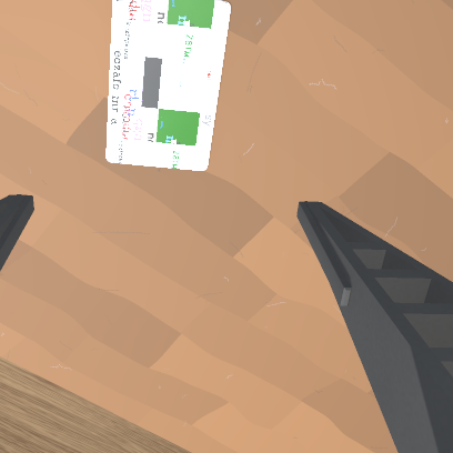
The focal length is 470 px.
**which way to nudge the arm for point (x=412, y=124), left or right**
Right

**Does point (x=325, y=416) appear on the right-hand side relative to the gripper?**
Yes

**Is moving up or moving down in the wrist cam view what aims the gripper at point (x=325, y=416)?**
Down

**sideways + vertical offset from gripper axis to the card at (x=164, y=78)**
Left by 2 mm and up by 4 mm

